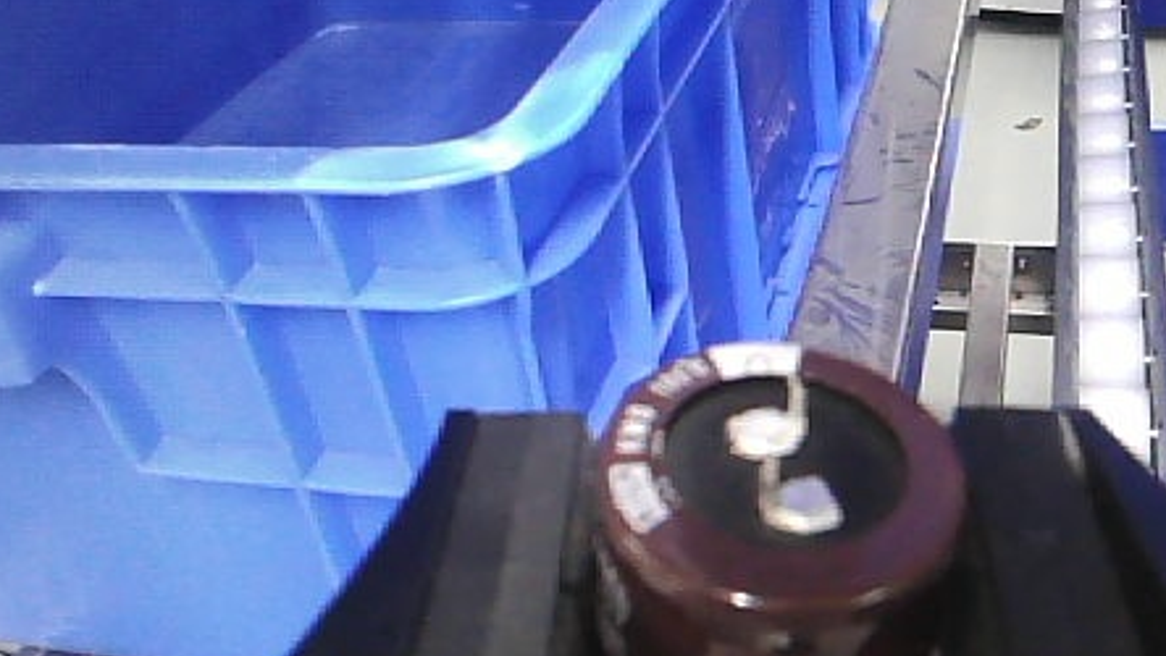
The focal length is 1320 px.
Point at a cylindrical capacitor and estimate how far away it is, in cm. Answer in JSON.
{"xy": [781, 494], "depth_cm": 9.4}
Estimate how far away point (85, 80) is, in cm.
52.1
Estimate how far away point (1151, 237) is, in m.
0.493
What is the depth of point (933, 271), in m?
0.471
